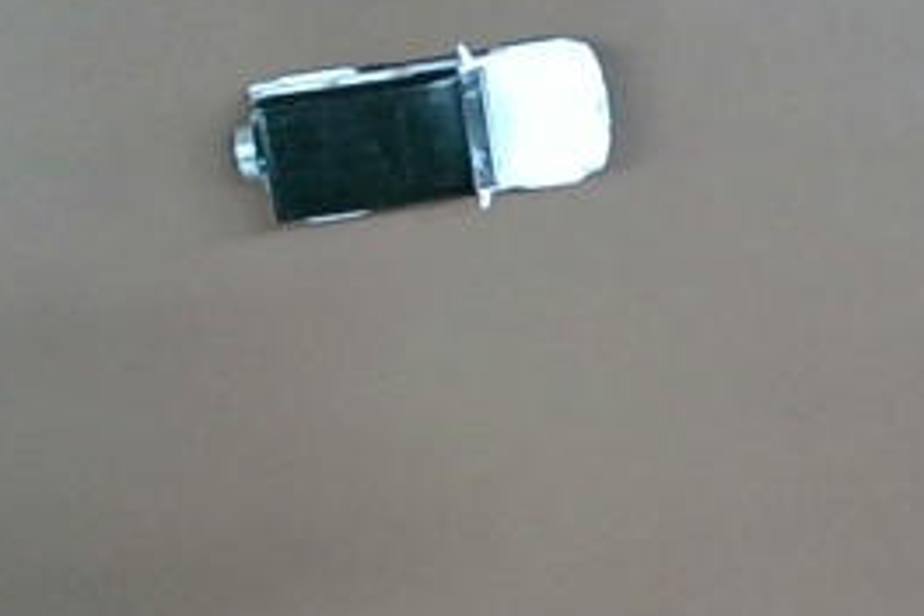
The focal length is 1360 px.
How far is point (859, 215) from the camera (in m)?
0.523
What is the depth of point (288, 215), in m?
0.490
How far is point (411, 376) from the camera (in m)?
0.532
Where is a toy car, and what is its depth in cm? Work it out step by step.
Position in the image: (512, 117)
Endpoints: (236, 151), (608, 111)
Size in the image = √((608 - 236)² + (151 - 111)²) = 374 px
Actual size ≈ 13.4 cm
Distance from the camera = focal length × actual size / size in the image = 1360 × 13.4 / 374 = 48.7 cm
